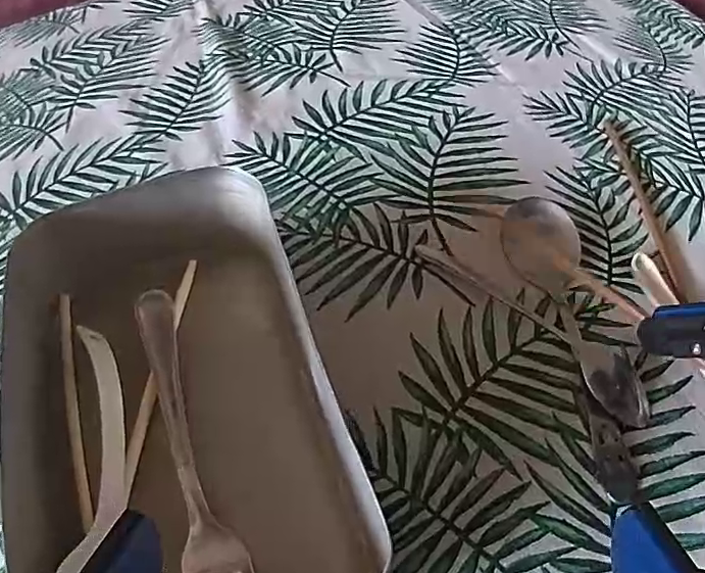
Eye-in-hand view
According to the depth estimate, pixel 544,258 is 32 cm from the camera.
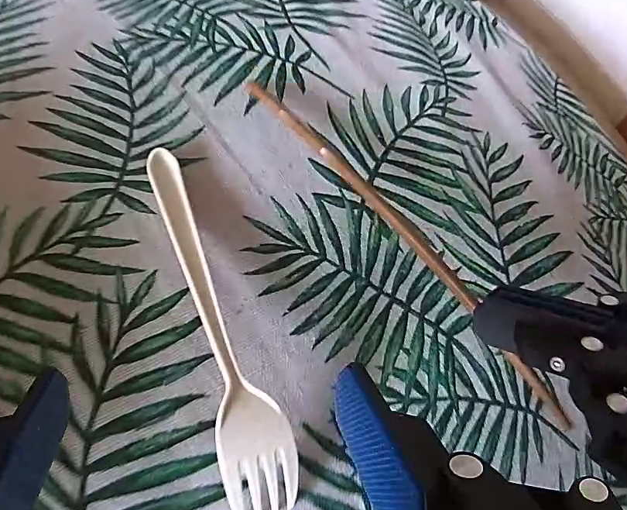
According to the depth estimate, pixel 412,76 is 27 cm from the camera.
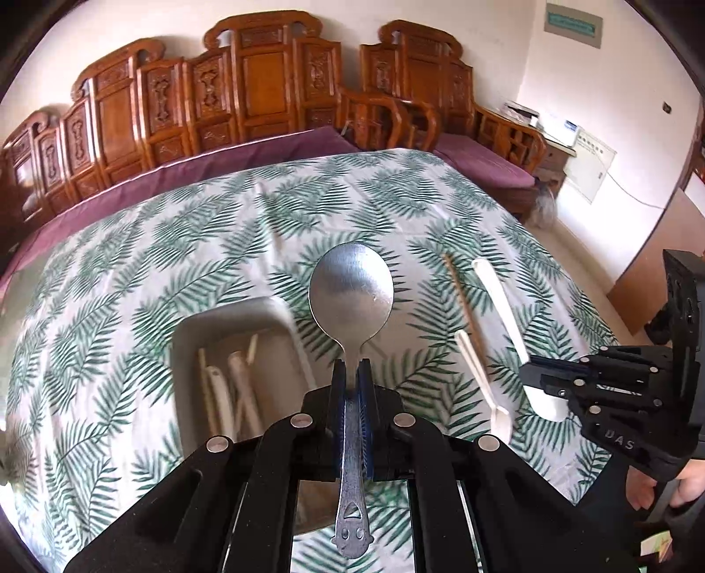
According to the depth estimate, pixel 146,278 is 33 cm from the camera.
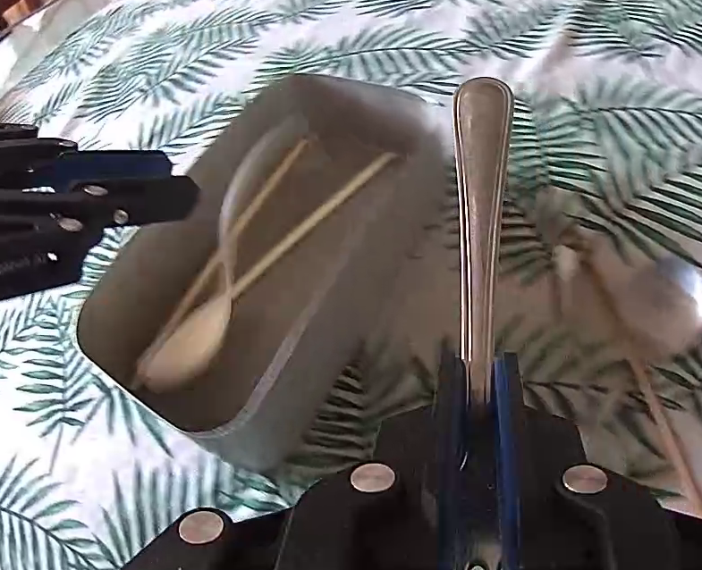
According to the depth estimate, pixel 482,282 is 13 cm from the camera.
